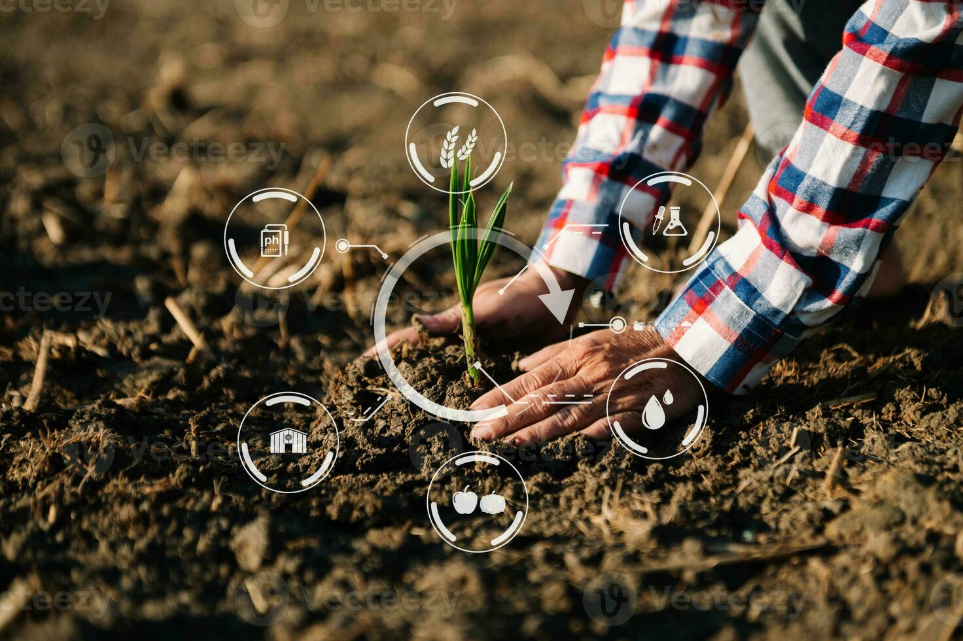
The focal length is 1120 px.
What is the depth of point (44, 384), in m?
1.080
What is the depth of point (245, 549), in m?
0.858
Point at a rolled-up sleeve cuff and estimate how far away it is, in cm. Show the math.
Pixel: (721, 333)
Edges: (675, 298), (767, 367)
Apparent size = √((767 − 675)² + (367 − 298)²) = 115 px
Actual size ≈ 9.6 cm
Distance from the camera = focal length × actual size / apparent size = 1120 × 9.6 / 115 = 93.5 cm
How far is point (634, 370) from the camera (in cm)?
95.6
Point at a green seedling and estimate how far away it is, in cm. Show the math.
Pixel: (471, 249)
Edges: (469, 155), (473, 382)
Apparent size = √((473 − 469)² + (382 − 155)²) = 227 px
Actual size ≈ 19.4 cm
Distance from the camera = focal length × actual size / apparent size = 1120 × 19.4 / 227 = 95.7 cm
